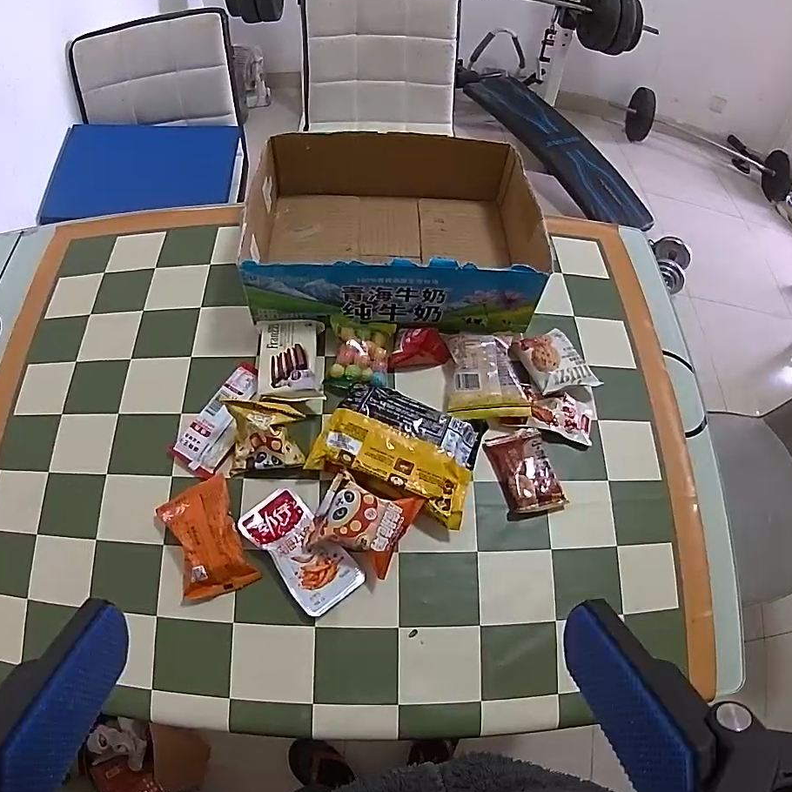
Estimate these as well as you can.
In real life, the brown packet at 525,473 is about 0.097 meters long.
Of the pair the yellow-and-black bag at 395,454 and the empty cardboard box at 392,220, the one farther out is the empty cardboard box.
